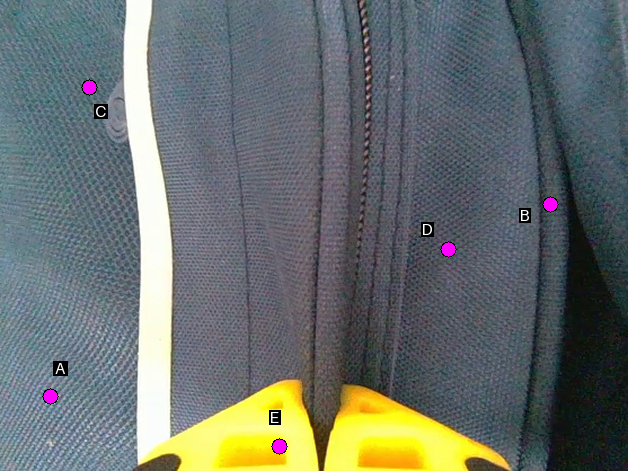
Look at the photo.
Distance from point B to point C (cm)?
About 12.4 cm.
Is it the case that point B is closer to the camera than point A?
Yes.
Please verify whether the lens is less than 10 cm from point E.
Yes.
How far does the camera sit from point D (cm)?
About 9.5 cm.
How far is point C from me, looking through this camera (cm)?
About 12.7 cm.
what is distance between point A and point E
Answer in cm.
About 8.4 cm.
